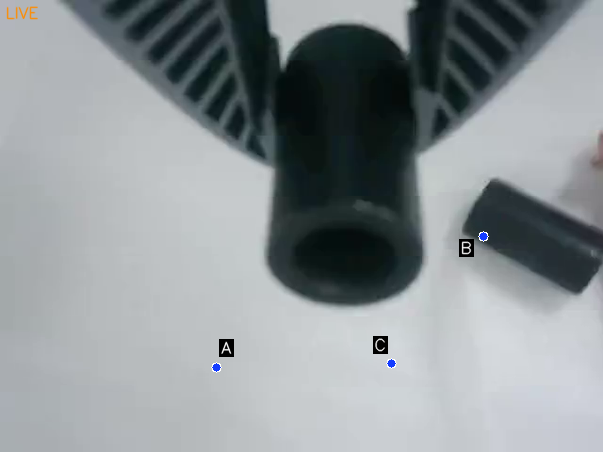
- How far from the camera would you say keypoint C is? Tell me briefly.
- Keypoint C sits about 0.258 m away.
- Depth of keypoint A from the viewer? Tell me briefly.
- It's about 0.255 m away.
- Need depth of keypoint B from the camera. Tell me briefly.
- It's roughly 0.244 m from the lens.
